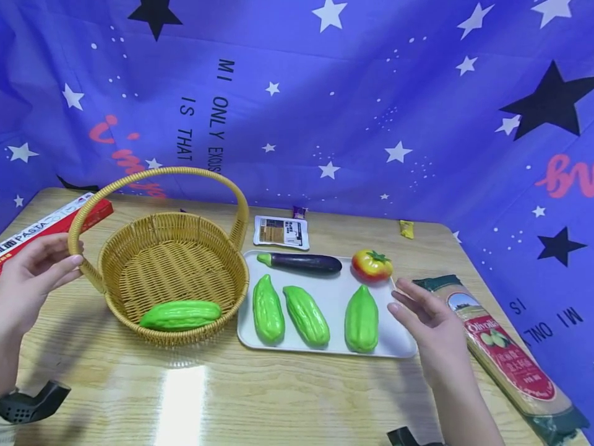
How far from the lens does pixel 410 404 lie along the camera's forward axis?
0.49 meters

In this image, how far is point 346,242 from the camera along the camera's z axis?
72.3cm

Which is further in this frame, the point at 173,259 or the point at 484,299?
the point at 484,299

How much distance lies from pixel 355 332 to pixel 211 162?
1.397 ft

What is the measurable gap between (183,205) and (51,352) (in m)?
0.41

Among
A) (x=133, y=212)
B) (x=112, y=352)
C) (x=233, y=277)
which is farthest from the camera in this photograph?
(x=133, y=212)

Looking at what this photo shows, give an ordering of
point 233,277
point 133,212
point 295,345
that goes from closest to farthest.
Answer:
point 295,345 < point 233,277 < point 133,212

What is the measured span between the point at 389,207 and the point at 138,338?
62.7 centimetres

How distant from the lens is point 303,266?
0.60 m

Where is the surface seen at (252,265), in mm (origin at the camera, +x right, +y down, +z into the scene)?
(-90, 97, 614)

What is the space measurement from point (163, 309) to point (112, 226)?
29.1 centimetres

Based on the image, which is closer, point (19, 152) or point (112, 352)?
point (112, 352)

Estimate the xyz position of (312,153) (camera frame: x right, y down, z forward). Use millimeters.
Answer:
(30, -152, 619)

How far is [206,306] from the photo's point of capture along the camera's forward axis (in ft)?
1.52

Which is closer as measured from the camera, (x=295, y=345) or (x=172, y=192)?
(x=295, y=345)

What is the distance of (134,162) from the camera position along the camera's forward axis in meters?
0.55

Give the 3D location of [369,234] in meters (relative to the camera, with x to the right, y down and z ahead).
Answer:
(0.169, 0.032, 0.765)

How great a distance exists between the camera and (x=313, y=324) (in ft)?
1.62

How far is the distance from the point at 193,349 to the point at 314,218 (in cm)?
44.5

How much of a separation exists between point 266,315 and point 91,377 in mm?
271

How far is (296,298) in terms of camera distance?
527 mm

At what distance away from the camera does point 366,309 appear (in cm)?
53.7

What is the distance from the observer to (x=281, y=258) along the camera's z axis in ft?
1.98
